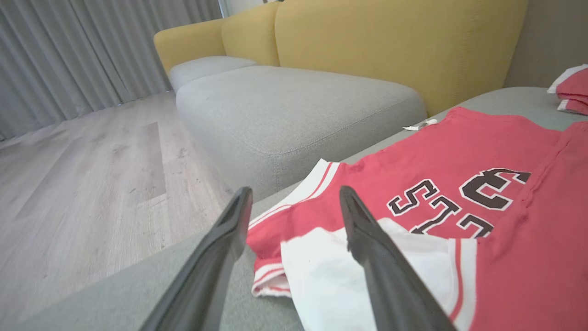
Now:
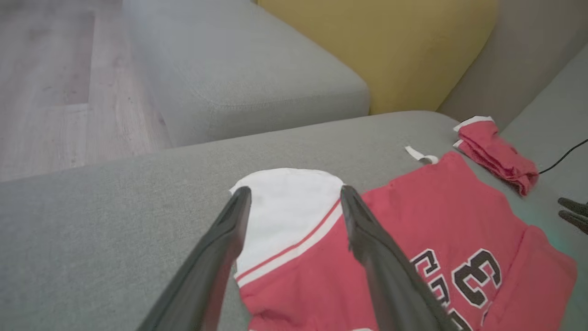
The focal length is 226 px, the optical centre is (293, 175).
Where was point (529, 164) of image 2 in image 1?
out of view
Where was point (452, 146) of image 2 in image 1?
[556, 109]
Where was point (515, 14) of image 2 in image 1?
out of view
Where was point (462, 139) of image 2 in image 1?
[566, 99]
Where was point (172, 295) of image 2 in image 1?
on the gripper
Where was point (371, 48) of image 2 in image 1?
[405, 55]
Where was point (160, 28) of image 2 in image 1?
[211, 111]
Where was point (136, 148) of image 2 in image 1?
[211, 220]
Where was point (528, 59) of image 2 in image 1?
out of view
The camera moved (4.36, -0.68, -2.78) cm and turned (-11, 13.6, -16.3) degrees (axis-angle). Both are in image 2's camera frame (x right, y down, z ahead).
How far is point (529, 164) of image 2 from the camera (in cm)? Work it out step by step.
Match in image 1: out of view, so can't triangulate
Depth ≈ 42.4 cm
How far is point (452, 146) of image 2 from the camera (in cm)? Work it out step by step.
Match in image 1: (556, 109)
Lens distortion: too large to triangulate
Depth ≈ 45.7 cm
